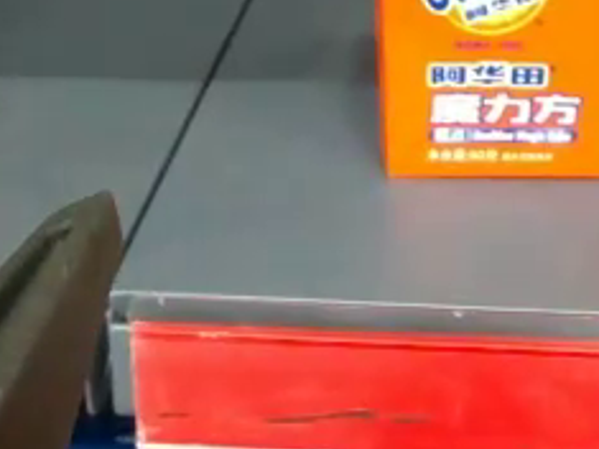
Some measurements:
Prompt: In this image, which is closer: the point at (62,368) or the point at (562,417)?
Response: The point at (62,368)

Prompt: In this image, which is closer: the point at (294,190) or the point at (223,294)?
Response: The point at (223,294)

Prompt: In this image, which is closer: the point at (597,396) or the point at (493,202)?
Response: The point at (597,396)

